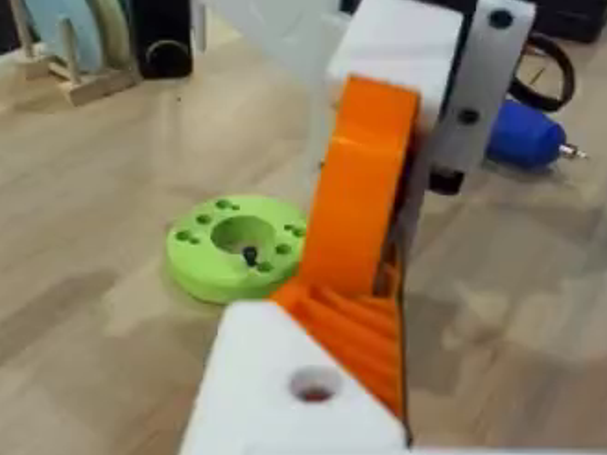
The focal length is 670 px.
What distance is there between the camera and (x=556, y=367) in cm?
36.1

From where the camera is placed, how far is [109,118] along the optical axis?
57.5 centimetres

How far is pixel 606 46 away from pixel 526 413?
1.808 ft

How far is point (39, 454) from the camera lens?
32.8 cm

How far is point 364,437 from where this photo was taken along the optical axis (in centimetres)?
9.9

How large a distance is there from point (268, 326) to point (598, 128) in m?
0.538

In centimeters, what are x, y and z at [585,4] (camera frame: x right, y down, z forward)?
(31.3, -24.9, 70.8)

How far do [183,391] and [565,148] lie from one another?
36.3 cm

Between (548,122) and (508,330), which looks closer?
(508,330)

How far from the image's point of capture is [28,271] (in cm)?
42.7

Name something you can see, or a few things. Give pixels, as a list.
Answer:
- lime-green disc (240, 244)

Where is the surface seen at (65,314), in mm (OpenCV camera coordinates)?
(-130, 48, 399)

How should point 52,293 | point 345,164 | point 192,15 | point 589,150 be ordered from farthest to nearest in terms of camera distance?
point 589,150 > point 52,293 > point 192,15 > point 345,164

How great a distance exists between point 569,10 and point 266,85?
1.176 ft

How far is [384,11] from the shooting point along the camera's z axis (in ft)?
0.659

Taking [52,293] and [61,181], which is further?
[61,181]

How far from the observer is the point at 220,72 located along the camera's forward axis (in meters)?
0.645

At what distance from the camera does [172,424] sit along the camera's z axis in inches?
13.32
